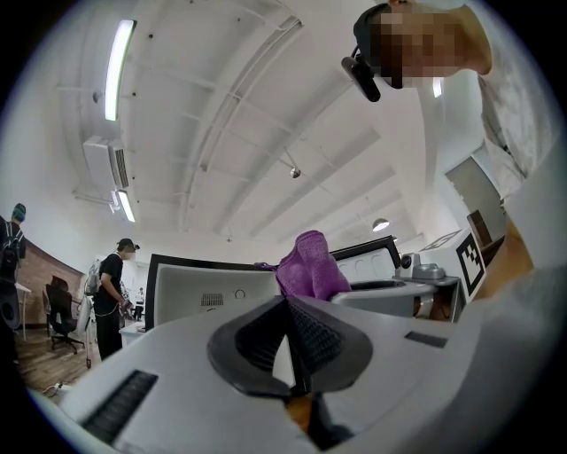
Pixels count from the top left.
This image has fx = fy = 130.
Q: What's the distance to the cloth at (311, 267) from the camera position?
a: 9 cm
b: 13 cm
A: b
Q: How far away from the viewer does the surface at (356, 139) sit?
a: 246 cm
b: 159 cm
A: a
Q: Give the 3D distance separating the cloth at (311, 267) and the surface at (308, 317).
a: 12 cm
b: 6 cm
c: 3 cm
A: b
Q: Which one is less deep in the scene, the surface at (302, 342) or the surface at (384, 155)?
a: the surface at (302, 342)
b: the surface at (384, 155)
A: a
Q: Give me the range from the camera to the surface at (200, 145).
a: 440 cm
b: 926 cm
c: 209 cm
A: c
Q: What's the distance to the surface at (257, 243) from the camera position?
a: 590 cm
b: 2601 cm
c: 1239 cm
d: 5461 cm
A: a
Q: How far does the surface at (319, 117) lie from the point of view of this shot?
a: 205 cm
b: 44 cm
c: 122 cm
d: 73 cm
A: a
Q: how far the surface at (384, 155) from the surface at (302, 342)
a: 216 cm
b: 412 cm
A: b
